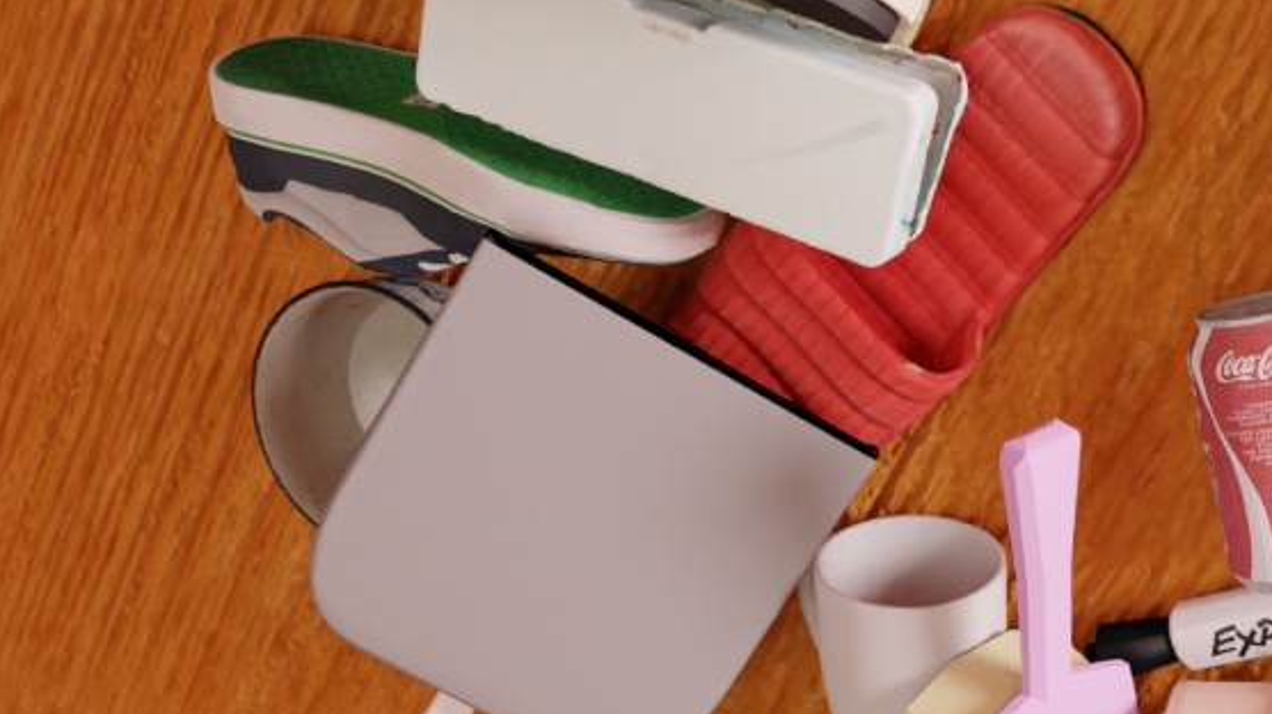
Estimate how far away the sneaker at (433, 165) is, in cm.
83.1
